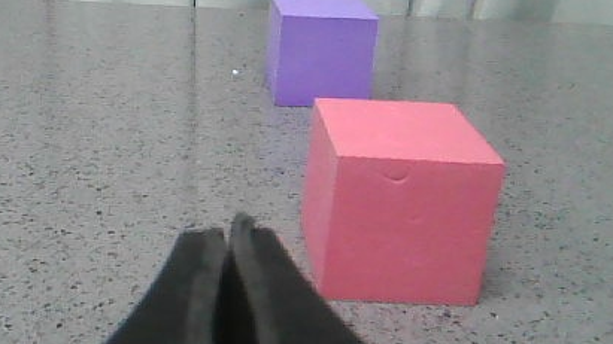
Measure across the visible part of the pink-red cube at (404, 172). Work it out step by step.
True span ≈ 8.2 cm
Endpoints: (397, 302), (408, 101)
Span in pixels = √((408 − 397)² + (302 − 101)²) = 201 px
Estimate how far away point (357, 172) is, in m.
0.256
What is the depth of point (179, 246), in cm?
11.2
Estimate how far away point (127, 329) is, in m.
0.086
